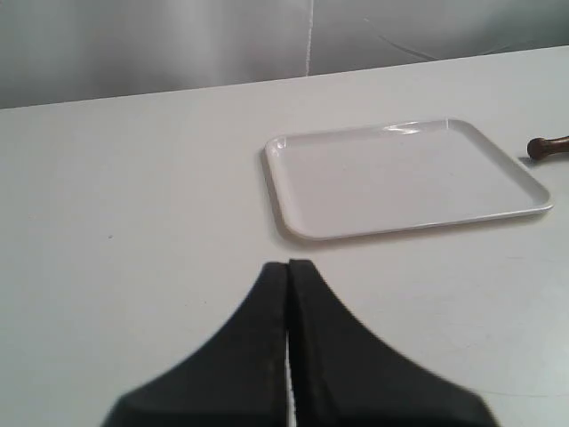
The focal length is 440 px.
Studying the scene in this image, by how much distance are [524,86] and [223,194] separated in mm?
436

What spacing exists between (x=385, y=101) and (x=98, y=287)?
15.96 inches

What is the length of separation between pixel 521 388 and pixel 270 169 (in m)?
0.295

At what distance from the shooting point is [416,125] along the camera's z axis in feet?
1.689

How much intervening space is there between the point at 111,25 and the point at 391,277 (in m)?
0.512

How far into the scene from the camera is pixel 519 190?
42.5 centimetres

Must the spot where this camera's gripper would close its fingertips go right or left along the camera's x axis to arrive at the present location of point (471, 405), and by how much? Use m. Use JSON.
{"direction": "right", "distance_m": 0.021}

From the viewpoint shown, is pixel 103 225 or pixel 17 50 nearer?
pixel 103 225

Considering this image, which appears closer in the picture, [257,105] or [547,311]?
[547,311]

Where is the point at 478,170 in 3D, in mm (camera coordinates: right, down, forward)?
(201, -24, 451)

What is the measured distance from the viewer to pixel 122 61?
2.125ft

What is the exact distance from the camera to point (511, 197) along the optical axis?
0.417 meters

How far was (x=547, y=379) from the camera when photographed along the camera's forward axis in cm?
29.0

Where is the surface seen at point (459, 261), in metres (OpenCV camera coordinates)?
(0.146, 0.056, 0.364)

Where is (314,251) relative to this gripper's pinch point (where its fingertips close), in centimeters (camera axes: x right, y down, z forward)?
(2.6, 1.8, 26.2)

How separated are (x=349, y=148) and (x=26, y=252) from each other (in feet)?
1.143

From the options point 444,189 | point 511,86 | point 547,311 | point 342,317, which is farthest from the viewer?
point 511,86

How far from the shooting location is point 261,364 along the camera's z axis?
0.067m

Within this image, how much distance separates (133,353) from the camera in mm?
336

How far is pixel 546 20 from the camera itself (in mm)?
725

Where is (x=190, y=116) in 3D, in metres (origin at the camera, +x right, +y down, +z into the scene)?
(-0.125, -0.104, 0.594)

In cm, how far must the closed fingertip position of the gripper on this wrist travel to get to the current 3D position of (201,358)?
5.3

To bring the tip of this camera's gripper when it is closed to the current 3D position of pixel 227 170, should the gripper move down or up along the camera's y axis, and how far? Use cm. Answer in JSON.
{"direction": "up", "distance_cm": 5.8}

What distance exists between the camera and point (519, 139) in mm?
496

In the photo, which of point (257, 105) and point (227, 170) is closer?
point (227, 170)

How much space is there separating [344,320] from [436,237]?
324 mm

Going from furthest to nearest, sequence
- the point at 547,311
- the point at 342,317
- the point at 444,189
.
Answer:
the point at 444,189 → the point at 547,311 → the point at 342,317
